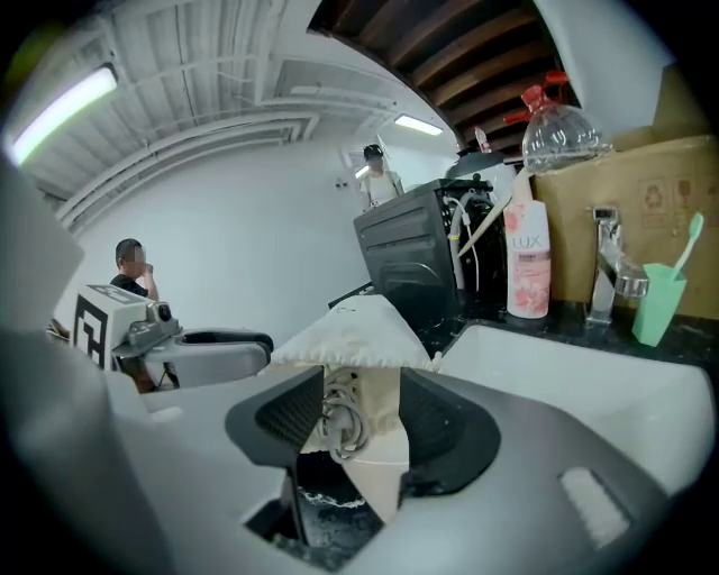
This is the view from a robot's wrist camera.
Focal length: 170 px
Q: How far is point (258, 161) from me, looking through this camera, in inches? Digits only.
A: 61.4
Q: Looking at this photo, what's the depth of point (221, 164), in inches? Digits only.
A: 52.9
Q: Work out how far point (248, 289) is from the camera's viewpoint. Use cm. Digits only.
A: 163.2
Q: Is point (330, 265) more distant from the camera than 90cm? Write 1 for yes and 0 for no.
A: 1
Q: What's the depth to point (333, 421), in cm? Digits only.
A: 16.0
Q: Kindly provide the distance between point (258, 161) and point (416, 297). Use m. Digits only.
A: 2.303
